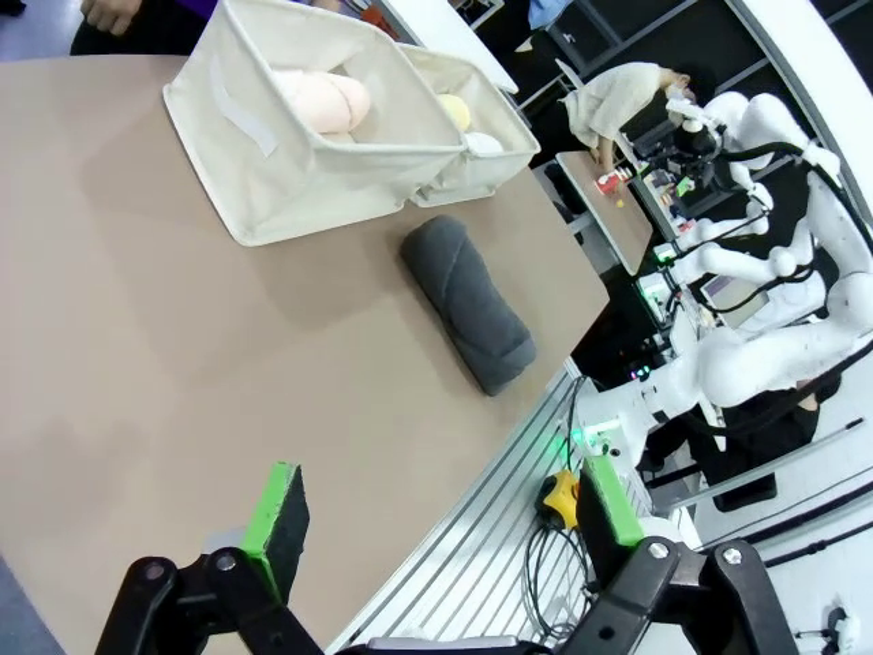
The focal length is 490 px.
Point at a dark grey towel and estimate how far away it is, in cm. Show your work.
Position in the image: (493, 340)
Edges: (422, 225), (515, 376)
Size in pixels = √((515 - 422)² + (376 - 225)²) = 177 px
Physical size ≈ 20.7 cm
Distance = focal length × physical size / size in pixels = 490 × 20.7 / 177 = 57.3 cm
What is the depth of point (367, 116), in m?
0.621
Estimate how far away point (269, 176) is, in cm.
39.9
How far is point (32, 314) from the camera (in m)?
0.264
